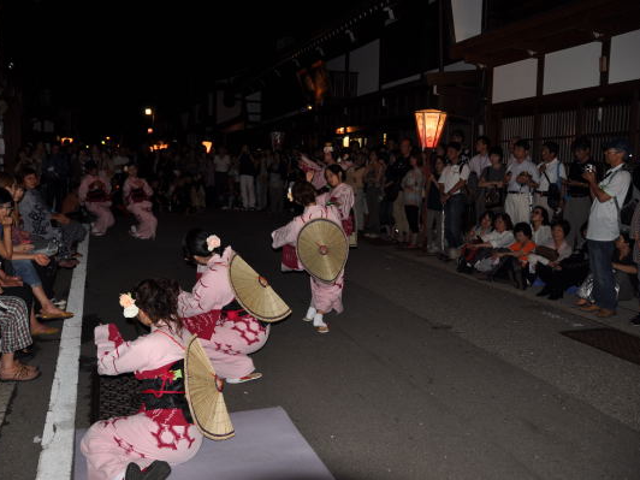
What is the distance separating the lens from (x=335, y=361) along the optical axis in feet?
18.4

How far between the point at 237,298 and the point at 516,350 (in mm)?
2874

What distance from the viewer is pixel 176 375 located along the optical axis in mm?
3510

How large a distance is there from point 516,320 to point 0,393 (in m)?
5.35

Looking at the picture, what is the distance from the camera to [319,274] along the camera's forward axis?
21.1ft

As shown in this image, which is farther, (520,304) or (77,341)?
(520,304)

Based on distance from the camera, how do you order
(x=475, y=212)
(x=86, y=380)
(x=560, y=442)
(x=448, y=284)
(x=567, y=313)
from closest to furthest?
1. (x=560, y=442)
2. (x=86, y=380)
3. (x=567, y=313)
4. (x=448, y=284)
5. (x=475, y=212)

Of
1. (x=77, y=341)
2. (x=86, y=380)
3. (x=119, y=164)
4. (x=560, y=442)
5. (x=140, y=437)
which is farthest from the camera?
(x=119, y=164)

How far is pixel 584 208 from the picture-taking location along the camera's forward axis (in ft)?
30.2

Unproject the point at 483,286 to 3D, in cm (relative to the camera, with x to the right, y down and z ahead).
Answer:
(237, 68, 891)

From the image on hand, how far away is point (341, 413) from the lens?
4489 mm

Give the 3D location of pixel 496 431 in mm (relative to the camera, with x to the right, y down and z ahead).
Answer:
(1221, 1326, 4243)

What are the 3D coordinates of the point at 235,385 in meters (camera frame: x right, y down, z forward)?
(-0.70, 1.20, 5.01)

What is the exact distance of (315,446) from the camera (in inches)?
157

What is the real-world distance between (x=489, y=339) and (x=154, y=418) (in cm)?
393

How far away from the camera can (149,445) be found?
11.2 feet

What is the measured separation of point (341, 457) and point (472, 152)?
12.0 meters

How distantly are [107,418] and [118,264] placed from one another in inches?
239

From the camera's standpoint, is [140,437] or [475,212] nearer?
[140,437]

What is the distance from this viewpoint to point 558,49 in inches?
451

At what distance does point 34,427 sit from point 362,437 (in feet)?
7.40

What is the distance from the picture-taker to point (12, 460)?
371 centimetres
